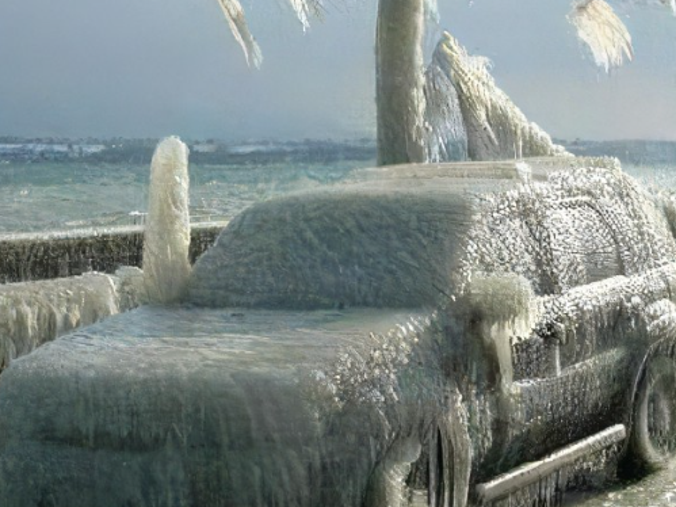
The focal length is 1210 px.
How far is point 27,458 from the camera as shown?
4060 mm

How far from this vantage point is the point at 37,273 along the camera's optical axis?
9973 mm

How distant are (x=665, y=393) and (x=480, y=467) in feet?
6.19

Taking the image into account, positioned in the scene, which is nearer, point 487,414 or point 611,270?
point 487,414

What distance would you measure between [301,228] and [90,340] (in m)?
1.21

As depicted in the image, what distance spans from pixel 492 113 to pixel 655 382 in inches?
271

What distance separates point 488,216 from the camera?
5.28 meters

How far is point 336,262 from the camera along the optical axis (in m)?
5.19

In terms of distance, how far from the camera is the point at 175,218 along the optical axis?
18.5 feet

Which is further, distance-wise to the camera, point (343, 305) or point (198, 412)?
point (343, 305)

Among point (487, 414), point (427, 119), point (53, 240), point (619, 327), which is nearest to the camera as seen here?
point (487, 414)

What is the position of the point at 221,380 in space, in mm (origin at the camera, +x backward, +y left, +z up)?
(-3996, 379, -413)

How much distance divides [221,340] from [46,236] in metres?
5.94

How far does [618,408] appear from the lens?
5.88 metres

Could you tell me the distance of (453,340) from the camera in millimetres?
4754

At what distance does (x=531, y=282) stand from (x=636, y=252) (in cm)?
114

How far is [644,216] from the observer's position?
6451 mm

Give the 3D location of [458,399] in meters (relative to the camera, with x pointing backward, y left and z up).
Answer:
(-4.64, -0.46, -0.56)

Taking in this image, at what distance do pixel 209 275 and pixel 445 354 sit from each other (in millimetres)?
1250

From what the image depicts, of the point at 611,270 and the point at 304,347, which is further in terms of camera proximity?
the point at 611,270

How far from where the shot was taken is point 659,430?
20.8 ft

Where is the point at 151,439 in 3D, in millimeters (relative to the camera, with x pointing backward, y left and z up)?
(-3953, 599, -598)

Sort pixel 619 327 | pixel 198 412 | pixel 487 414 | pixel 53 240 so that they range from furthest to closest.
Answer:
pixel 53 240
pixel 619 327
pixel 487 414
pixel 198 412
